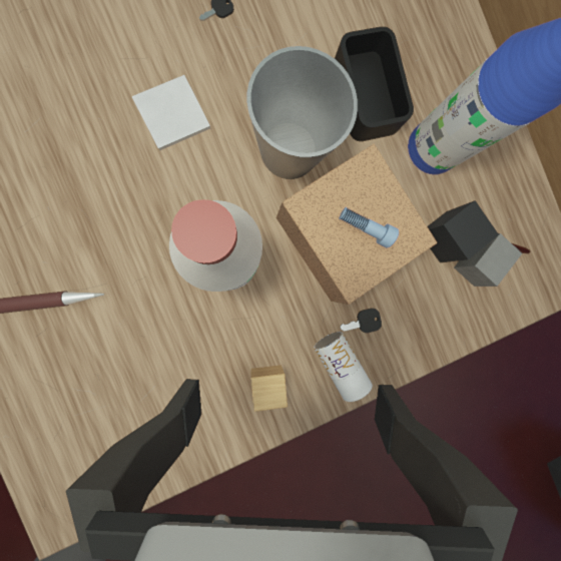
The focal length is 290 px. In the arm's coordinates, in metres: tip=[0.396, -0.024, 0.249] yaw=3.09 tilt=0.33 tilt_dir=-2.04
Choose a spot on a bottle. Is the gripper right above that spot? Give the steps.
Bottle: at (212, 242)
Where the gripper would land: (267, 338)
Offset right in the image: about -0.038 m
Offset up in the image: about 0.075 m
Image right, in the arm's axes = (cos(yaw), sin(yaw)) = (cos(3.09), sin(3.09)) = (-0.999, 0.052)
Image up, in the arm's axes = (-sin(yaw), cos(yaw)) = (-0.052, -0.999)
Move = offset right * image right + offset up * image up = -0.038 * (-0.999, 0.052) + 0.075 * (-0.052, -0.999) = (0.034, -0.077) m
New position = tip + move = (0.396, -0.024) + (0.034, -0.077) = (0.430, -0.101) m
Distance to move = sqrt(0.034^2 + (-0.077)^2) = 0.084 m
Lined up (within 0.02 m)? 0.084 >= 0.02, so no
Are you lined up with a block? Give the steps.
Block: at (268, 388)
Where the gripper would land: (267, 338)
Offset right in the image: about 0.000 m
Offset up in the image: about -0.040 m
Image right, in the arm's axes = (cos(yaw), sin(yaw)) = (cos(3.09), sin(3.09)) = (-0.999, 0.052)
Image up, in the arm's axes = (-sin(yaw), cos(yaw)) = (-0.052, -0.999)
Move = offset right * image right + offset up * image up = 0.000 * (-0.999, 0.052) + (-0.040) * (-0.052, -0.999) = (0.002, 0.040) m
New position = tip + move = (0.396, -0.024) + (0.002, 0.040) = (0.398, 0.016) m
Distance to move = sqrt(0.002^2 + 0.040^2) = 0.040 m
Lined up (within 0.02 m)? 0.040 >= 0.02, so no
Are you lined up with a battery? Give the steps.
Battery: at (343, 367)
Where the gripper would land: (267, 338)
Offset right in the image: about 0.071 m
Offset up in the image: about -0.020 m
Image right, in the arm's axes = (cos(yaw), sin(yaw)) = (cos(3.09), sin(3.09)) = (-0.999, 0.052)
Image up, in the arm's axes = (-sin(yaw), cos(yaw)) = (-0.052, -0.999)
Move = offset right * image right + offset up * image up = 0.071 * (-0.999, 0.052) + (-0.020) * (-0.052, -0.999) = (-0.070, 0.024) m
New position = tip + move = (0.396, -0.024) + (-0.070, 0.024) = (0.326, 0.000) m
Distance to move = sqrt((-0.070)^2 + 0.024^2) = 0.074 m
Lined up (within 0.02 m)? 0.074 >= 0.02, so no
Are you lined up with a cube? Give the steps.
Cube: at (461, 232)
Where the gripper would land: (267, 338)
Offset right in the image: about 0.185 m
Offset up in the image: about 0.112 m
Image right, in the arm's axes = (cos(yaw), sin(yaw)) = (cos(3.09), sin(3.09)) = (-0.999, 0.052)
Image up, in the arm's axes = (-sin(yaw), cos(yaw)) = (-0.052, -0.999)
Move = offset right * image right + offset up * image up = 0.185 * (-0.999, 0.052) + 0.112 * (-0.052, -0.999) = (-0.191, -0.102) m
New position = tip + move = (0.396, -0.024) + (-0.191, -0.102) = (0.205, -0.126) m
Distance to move = sqrt((-0.191)^2 + (-0.102)^2) = 0.217 m
Lined up (within 0.02 m)? 0.217 >= 0.02, so no
